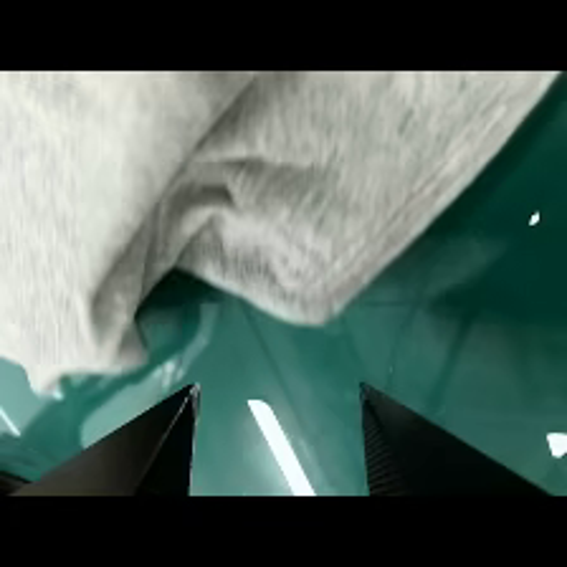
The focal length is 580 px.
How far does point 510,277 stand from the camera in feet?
0.542

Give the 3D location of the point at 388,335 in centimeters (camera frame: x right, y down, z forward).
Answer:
(4.9, 0.7, 20.1)

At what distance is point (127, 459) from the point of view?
11.8 cm

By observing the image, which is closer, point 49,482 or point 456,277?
point 49,482

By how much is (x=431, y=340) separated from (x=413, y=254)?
1.26 inches

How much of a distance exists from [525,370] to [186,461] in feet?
0.350

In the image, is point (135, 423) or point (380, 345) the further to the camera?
point (380, 345)

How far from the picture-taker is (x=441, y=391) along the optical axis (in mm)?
202

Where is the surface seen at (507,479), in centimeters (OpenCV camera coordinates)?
(5.0, 3.2, 11.2)

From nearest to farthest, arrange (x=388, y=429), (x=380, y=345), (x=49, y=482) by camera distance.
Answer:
(x=49, y=482), (x=388, y=429), (x=380, y=345)

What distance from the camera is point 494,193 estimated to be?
15.5 cm

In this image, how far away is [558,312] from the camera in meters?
0.163

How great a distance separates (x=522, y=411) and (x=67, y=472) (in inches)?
5.70

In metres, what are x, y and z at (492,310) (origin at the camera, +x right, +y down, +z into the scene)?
(0.074, -0.002, 0.174)

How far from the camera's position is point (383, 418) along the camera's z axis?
15.3cm

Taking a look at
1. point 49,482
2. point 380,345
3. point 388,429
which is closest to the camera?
point 49,482

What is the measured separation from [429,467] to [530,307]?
0.070 metres

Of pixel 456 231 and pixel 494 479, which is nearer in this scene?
pixel 494 479

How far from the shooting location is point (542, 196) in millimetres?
149

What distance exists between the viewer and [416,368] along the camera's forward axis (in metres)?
0.202

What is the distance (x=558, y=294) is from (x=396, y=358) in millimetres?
59

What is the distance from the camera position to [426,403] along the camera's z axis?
0.209 m
